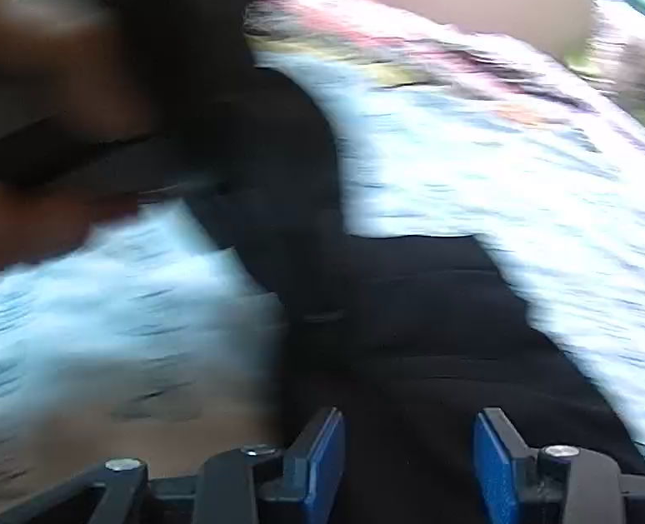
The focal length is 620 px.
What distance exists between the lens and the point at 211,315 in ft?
0.94

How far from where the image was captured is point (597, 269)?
0.54 m

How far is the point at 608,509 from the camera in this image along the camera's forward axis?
7.1 cm

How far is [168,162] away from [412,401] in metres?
0.15

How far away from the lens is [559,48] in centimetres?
241.6

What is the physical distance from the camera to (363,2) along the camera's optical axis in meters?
1.62

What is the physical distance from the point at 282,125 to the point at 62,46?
66mm

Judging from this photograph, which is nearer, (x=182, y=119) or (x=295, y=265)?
(x=182, y=119)

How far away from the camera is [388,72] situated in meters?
0.96

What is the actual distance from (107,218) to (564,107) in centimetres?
141.5

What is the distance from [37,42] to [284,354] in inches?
6.87

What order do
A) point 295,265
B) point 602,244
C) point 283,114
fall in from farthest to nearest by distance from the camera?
point 602,244
point 295,265
point 283,114

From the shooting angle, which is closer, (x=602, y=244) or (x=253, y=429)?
(x=253, y=429)

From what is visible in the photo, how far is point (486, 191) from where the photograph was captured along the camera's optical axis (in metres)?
0.60

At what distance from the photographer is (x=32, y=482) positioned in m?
0.18

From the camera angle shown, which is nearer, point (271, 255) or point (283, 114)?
point (283, 114)

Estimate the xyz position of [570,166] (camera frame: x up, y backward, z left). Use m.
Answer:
(0.144, -0.858, -0.360)

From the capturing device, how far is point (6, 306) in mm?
245

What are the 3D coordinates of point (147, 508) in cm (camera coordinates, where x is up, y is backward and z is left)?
(-3.6, -8.6, 2.7)

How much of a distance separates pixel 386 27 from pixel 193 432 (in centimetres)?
132.5

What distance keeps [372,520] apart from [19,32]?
19.5cm

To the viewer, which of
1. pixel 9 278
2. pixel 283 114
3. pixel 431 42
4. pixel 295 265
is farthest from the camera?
pixel 431 42

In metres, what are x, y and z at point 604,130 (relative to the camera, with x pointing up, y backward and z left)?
(0.353, -1.488, -0.728)
